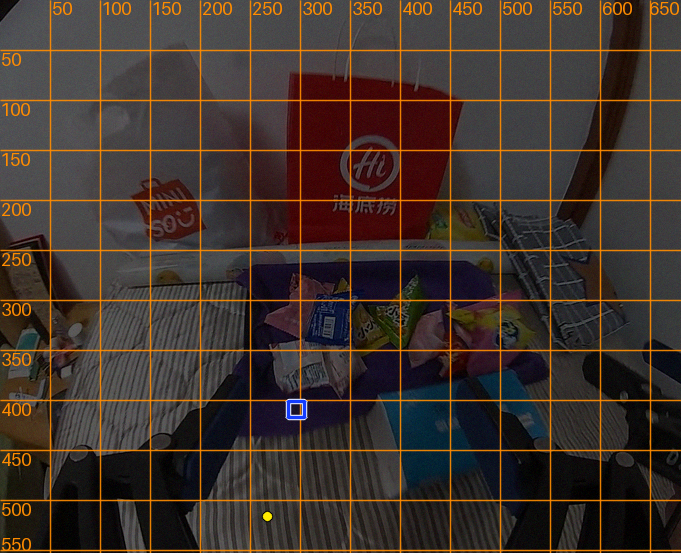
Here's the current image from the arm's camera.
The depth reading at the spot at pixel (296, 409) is 254 mm.
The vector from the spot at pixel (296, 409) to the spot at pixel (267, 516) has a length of 104 mm.
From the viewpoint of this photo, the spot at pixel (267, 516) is 201 mm away.
